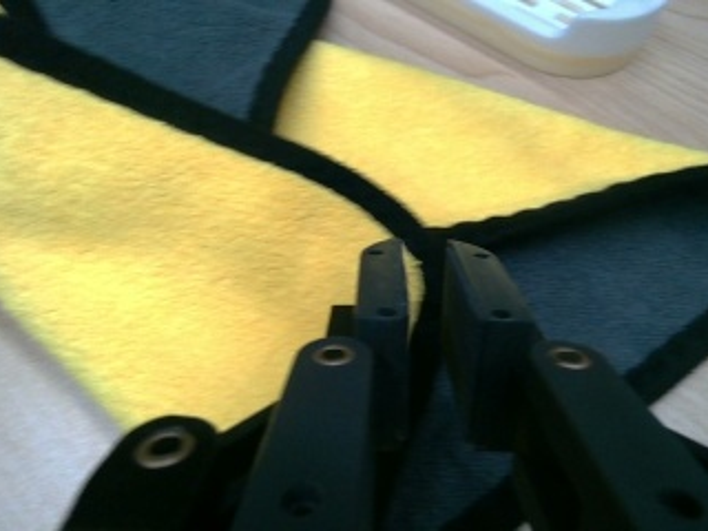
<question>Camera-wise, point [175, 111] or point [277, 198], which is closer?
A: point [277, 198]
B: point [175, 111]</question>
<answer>A: point [277, 198]</answer>
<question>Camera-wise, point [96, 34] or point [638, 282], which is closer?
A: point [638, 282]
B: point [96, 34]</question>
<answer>A: point [638, 282]</answer>
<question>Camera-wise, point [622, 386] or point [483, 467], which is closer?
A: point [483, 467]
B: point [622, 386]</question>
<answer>B: point [622, 386]</answer>
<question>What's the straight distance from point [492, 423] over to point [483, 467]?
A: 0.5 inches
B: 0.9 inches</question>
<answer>B: 0.9 inches</answer>
